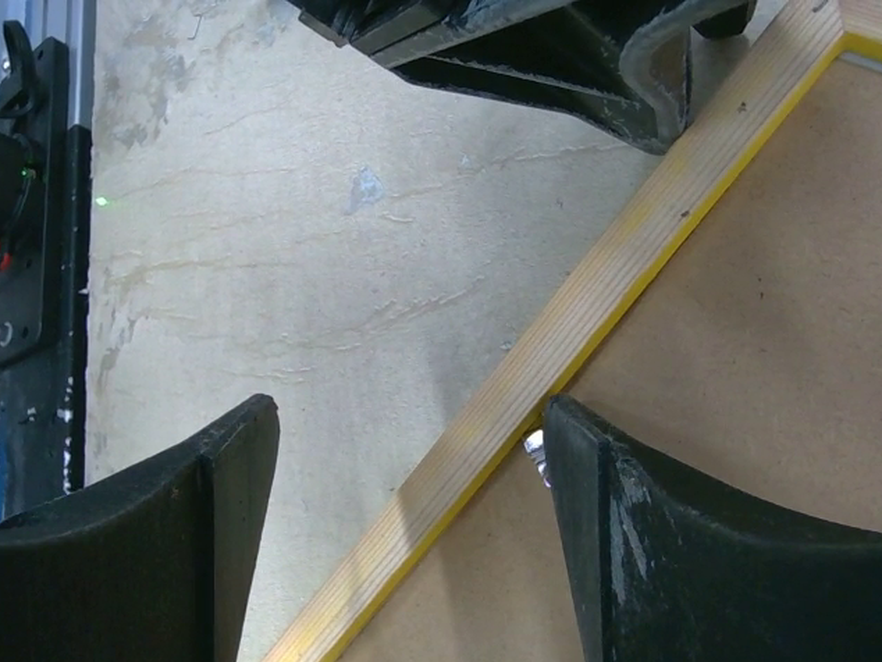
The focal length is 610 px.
Please report the distance between the fingertips and the board at <817, 306>.
roughly 92 millimeters
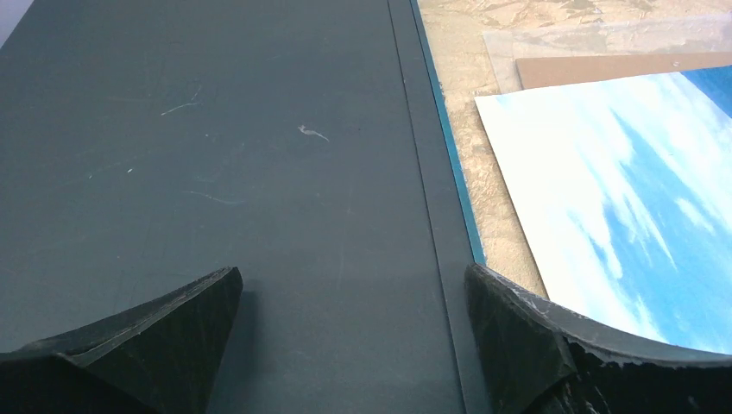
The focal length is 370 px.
Please report the distance between the fingertips and the board at <604, 69>.
roughly 254 millimeters
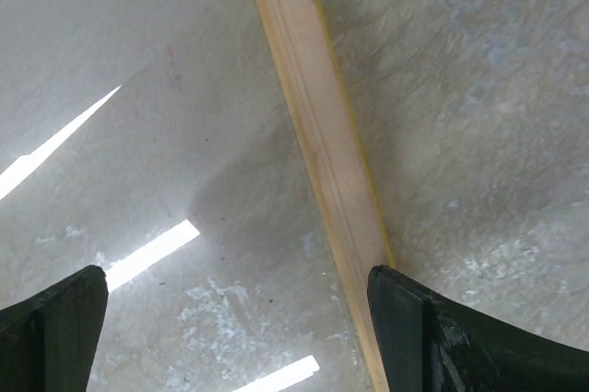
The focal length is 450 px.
Please report the distance between the fingertips and the pane at <106, 99>.
roughly 95 millimeters
